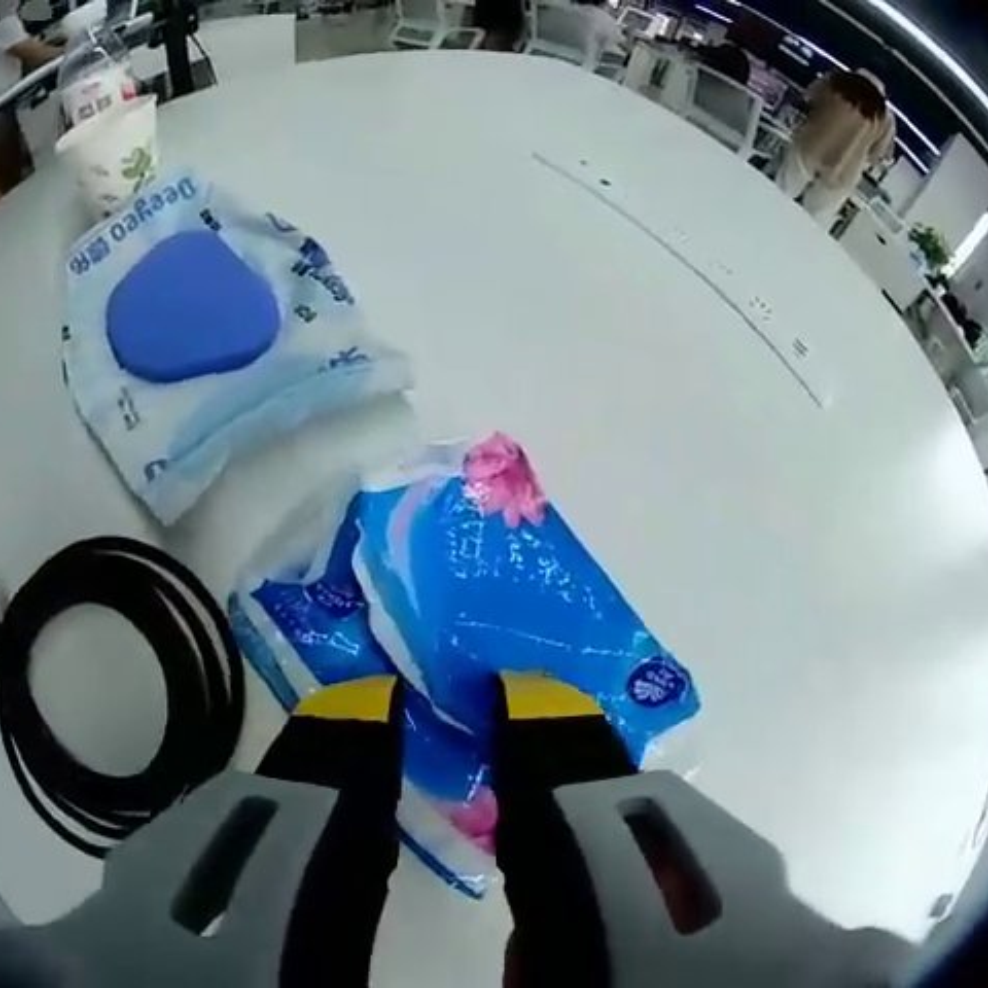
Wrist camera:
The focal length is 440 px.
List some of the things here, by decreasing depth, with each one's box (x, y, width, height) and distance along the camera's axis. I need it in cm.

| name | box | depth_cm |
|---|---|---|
| blue rounded object | [105, 231, 175, 152] | 15.6 |
| light blue plastic packet | [62, 171, 350, 354] | 15.2 |
| light blue plastic packet | [354, 434, 346, 330] | 11.2 |
| light blue plastic packet | [228, 484, 270, 413] | 10.8 |

